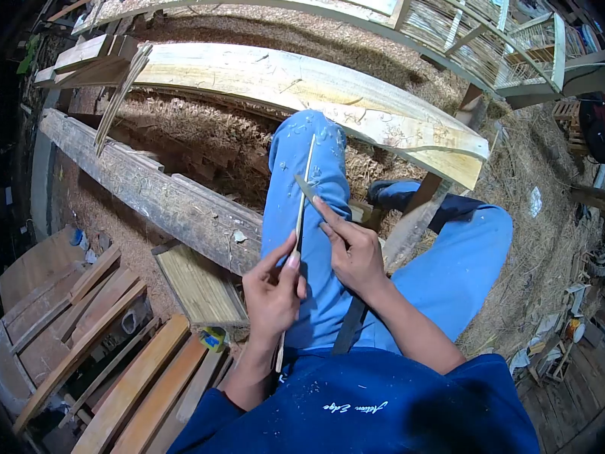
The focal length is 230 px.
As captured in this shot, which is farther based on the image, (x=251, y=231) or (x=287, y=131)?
(x=251, y=231)

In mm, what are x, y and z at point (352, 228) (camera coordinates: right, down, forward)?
(67, 2, 309)

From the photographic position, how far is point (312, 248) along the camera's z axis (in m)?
0.331

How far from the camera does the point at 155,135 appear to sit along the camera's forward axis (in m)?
0.917

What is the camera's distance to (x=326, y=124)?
0.332 metres

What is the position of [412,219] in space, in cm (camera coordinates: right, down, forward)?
(25.9, -1.7, 50.4)

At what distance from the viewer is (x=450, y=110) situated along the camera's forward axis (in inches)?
29.99

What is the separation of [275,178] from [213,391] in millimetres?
373

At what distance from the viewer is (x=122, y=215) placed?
49.94 inches

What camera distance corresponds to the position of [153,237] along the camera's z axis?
3.958 ft

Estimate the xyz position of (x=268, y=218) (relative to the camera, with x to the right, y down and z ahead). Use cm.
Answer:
(-5.1, -1.3, 35.4)

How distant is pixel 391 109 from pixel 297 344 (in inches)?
17.24

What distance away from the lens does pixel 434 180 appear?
0.509 meters

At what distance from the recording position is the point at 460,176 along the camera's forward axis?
364 millimetres

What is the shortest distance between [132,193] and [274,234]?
0.491 metres

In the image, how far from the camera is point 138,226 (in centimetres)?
123.4

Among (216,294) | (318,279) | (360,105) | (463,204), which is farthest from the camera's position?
(216,294)

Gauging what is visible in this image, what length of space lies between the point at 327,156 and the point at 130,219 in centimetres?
150.0

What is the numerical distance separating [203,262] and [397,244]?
679 mm

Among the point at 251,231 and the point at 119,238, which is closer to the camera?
the point at 251,231

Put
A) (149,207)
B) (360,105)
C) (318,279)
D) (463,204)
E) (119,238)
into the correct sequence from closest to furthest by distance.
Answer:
(318,279) → (360,105) → (463,204) → (149,207) → (119,238)

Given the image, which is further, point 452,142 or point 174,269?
point 174,269

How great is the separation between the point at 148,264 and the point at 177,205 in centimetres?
103.7
